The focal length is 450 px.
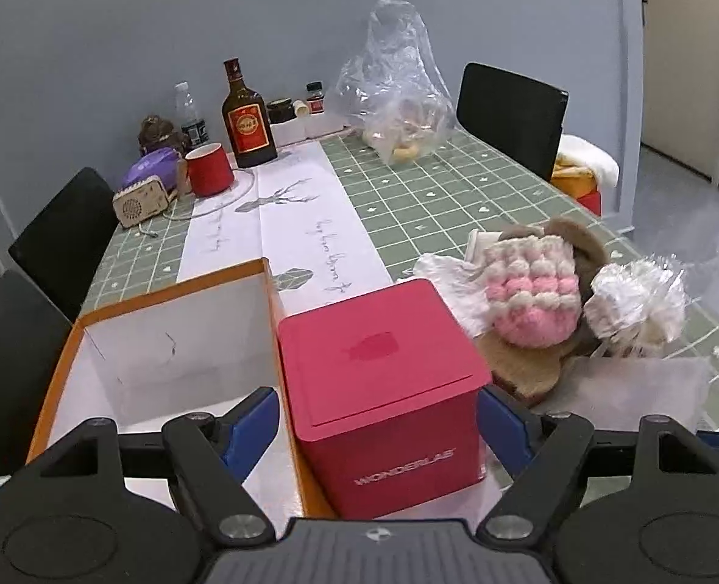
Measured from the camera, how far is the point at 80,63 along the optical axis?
0.87 meters

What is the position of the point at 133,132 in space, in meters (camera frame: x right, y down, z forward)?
(-0.583, -0.403, 1.008)

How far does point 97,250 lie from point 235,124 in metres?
0.40

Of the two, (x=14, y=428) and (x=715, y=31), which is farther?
(x=715, y=31)

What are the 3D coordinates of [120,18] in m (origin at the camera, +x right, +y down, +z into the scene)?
(-0.586, -0.655, 0.840)

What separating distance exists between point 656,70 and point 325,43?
2.22m

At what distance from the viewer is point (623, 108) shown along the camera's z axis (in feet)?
4.29

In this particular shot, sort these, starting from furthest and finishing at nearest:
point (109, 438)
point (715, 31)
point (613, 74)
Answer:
point (715, 31) → point (613, 74) → point (109, 438)

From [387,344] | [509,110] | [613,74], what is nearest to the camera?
[387,344]

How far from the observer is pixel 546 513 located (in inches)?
2.42

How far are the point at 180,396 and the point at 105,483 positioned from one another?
404 mm

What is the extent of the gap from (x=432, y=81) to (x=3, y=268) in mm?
1320

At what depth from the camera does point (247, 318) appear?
43.5 centimetres

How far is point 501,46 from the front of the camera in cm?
111.2

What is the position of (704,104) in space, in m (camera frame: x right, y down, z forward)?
(1.874, -1.025, 1.787)

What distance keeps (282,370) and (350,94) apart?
2.144 feet

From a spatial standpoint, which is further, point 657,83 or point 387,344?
point 657,83

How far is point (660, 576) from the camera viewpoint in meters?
0.04

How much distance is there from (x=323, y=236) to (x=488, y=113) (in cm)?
52.1

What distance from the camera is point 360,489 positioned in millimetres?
276

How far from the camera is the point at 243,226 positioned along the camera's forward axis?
2.407 feet

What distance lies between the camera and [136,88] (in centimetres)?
95.1

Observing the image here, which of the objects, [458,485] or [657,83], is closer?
[458,485]
